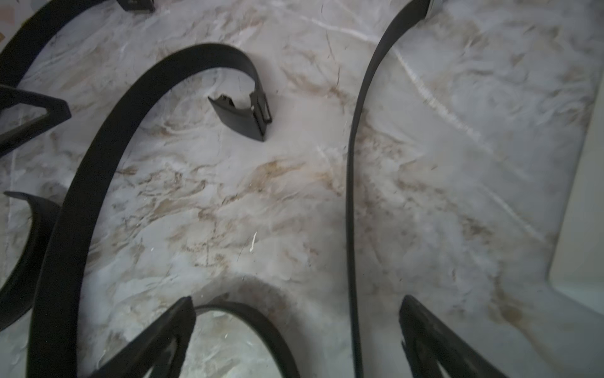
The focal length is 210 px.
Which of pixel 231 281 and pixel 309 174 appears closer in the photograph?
pixel 231 281

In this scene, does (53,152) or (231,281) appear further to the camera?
(53,152)

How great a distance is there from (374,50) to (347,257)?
0.804 feet

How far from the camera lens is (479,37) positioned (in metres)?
0.25

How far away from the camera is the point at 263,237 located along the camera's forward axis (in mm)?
210

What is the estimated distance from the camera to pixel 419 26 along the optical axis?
275 millimetres

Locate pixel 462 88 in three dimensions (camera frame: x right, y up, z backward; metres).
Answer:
(0.182, 0.102, -0.232)

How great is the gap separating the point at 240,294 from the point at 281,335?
4.9cm

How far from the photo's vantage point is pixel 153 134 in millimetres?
284

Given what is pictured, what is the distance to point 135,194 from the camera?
0.832 feet

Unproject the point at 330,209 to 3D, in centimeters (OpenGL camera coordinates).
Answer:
(3.3, -2.0, -20.8)

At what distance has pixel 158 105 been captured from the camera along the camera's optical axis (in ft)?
0.99

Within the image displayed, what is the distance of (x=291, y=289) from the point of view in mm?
189

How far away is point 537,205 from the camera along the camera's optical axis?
0.591ft

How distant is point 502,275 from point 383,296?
3.68 inches

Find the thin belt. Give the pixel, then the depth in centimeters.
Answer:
[350, 196], 20.8 centimeters

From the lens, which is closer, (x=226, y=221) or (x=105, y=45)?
(x=226, y=221)
